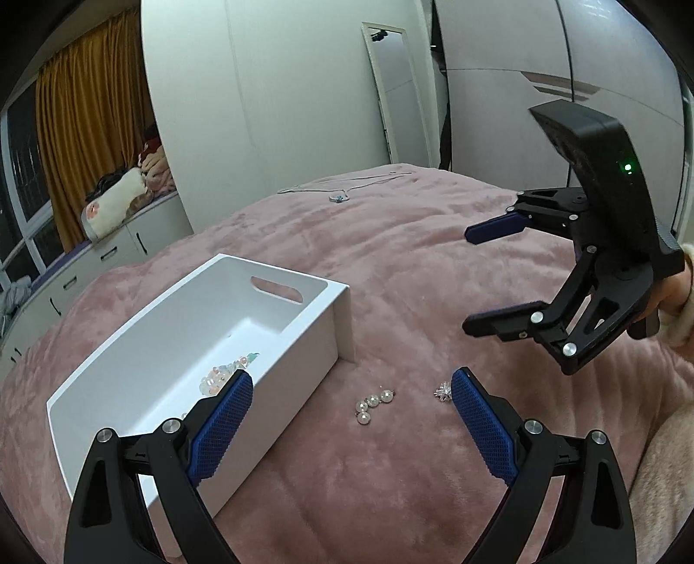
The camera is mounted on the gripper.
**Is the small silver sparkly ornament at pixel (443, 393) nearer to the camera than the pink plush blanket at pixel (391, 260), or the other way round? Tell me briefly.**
It looks like the small silver sparkly ornament is nearer.

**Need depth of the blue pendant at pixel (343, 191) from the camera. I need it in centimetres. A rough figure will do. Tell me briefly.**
I'd say 63 cm.

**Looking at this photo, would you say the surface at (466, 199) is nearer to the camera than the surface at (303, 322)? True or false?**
false

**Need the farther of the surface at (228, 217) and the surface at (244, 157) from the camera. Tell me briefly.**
Probably the surface at (244, 157).

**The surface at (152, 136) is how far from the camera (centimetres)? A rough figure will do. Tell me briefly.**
It's about 111 cm away.

